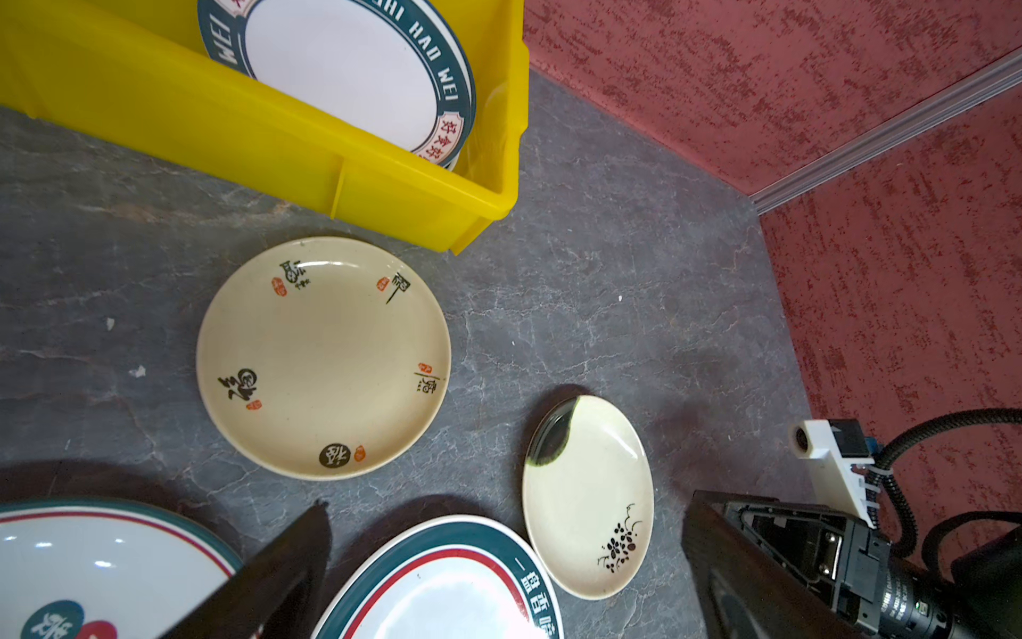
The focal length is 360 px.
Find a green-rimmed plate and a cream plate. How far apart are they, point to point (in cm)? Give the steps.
Green-rimmed plate: pixel (455, 580), depth ≈ 24.8 cm
Cream plate: pixel (324, 349), depth ≈ 24.7 cm
Difference across the image ≈ 17.4 cm
Depth difference = 24.8 - 24.7 = 0.1 cm
Distance = √(difference across the image² + depth difference²) = √(17.4² + 0.1²) = 17.4 cm
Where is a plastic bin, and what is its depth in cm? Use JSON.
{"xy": [108, 67], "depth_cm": 16.8}
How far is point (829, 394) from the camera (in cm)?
66.1
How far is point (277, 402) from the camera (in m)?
0.22
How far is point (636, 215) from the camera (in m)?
0.50
